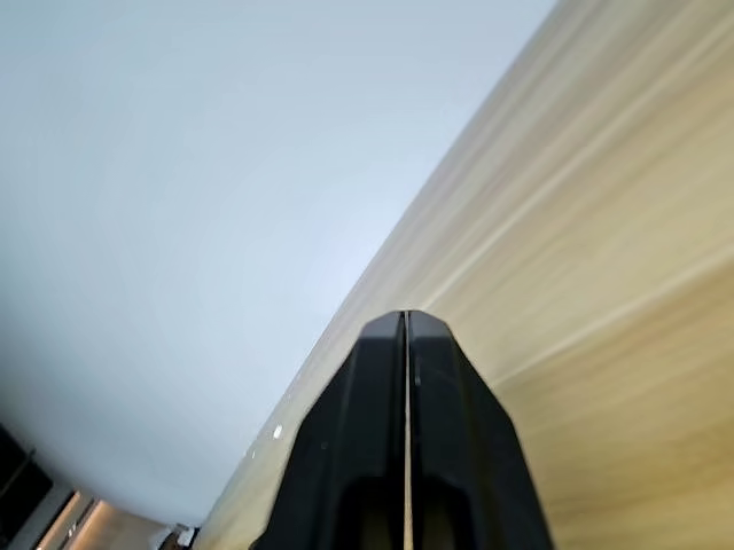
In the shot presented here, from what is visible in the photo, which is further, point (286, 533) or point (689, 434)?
point (689, 434)

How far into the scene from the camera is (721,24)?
0.447ft

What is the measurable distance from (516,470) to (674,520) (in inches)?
2.17

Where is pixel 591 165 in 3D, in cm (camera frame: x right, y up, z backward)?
(10.7, 6.4, -17.2)

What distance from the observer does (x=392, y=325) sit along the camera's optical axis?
84 mm

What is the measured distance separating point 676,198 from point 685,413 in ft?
0.249

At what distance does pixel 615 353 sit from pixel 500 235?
12.1cm

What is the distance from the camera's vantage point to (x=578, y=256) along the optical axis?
0.150 m

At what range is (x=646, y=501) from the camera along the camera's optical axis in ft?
0.282

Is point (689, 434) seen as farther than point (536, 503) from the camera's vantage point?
Yes

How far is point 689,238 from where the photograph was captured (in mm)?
109

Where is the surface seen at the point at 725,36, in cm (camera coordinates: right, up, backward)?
(14.1, 10.4, -13.2)

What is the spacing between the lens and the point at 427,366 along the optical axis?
0.070 metres

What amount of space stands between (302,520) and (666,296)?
4.70 inches

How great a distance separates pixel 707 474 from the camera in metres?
0.077

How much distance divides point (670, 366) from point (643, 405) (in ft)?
0.043

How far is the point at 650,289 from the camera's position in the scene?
113mm

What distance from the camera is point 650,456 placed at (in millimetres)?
90

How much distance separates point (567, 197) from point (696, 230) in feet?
0.245

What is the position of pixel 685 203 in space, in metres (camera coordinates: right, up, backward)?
(0.105, 0.031, -0.116)
